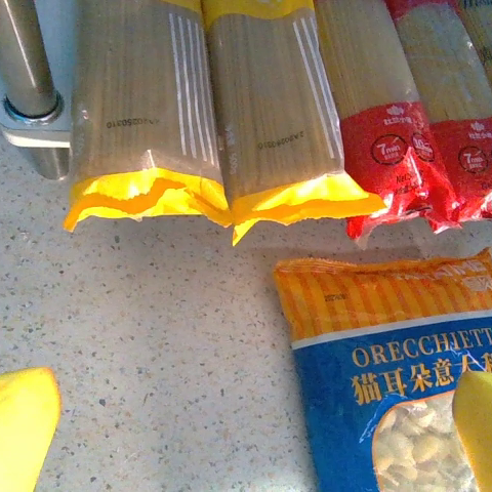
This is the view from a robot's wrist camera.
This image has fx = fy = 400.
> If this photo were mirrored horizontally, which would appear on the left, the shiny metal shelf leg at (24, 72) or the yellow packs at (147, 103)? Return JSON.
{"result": "the yellow packs"}
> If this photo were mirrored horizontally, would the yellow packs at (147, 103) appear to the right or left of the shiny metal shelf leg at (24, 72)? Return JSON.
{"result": "left"}
